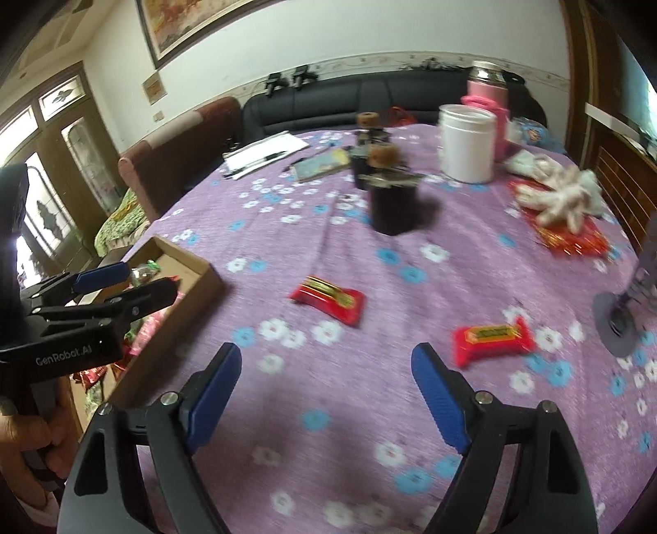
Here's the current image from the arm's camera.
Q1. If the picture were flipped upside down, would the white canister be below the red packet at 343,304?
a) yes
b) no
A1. a) yes

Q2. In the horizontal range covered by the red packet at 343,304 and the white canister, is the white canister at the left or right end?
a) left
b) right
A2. b) right

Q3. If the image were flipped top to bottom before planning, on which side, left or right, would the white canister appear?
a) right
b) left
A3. a) right

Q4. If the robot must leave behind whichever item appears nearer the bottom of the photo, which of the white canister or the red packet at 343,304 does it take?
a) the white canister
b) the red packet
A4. a) the white canister

